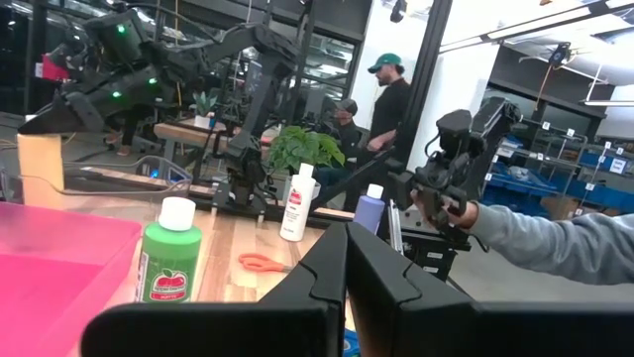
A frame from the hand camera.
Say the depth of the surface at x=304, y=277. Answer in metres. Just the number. 0.068
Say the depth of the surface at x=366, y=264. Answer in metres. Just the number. 0.078
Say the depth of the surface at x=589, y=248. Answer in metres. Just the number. 0.536
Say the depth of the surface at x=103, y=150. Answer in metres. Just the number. 3.404
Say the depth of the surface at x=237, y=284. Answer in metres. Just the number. 0.484
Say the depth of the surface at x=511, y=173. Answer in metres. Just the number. 4.541
